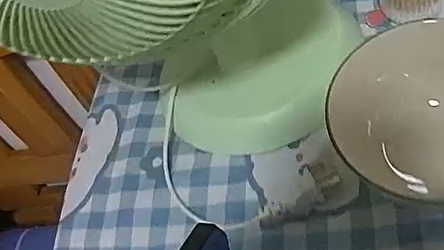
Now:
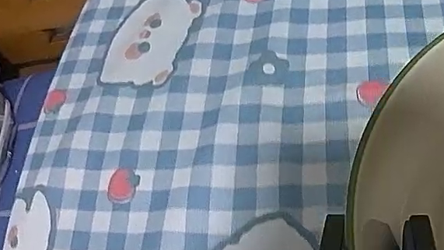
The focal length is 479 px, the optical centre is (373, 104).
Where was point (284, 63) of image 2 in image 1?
out of view
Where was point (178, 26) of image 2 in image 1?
out of view
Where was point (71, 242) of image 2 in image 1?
out of view
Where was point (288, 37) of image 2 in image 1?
out of view
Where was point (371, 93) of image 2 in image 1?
out of view
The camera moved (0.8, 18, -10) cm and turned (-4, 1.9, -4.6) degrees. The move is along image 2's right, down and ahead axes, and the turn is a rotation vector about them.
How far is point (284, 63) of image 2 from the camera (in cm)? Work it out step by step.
Same point in image 1: out of view, so can't triangulate
Depth by eye ≈ 33.6 cm
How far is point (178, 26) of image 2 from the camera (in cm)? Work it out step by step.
Same point in image 1: out of view, so can't triangulate
Depth by eye ≈ 36.1 cm
